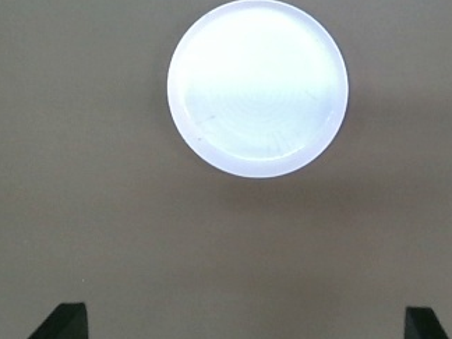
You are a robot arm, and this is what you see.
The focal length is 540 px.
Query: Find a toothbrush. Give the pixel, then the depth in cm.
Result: I can't find the toothbrush in this picture.
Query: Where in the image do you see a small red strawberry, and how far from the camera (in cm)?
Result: I don't see the small red strawberry anywhere in the frame.
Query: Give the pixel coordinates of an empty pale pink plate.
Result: (258, 88)
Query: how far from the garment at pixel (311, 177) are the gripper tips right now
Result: I'd need a view that shows the garment, and this one doesn't.
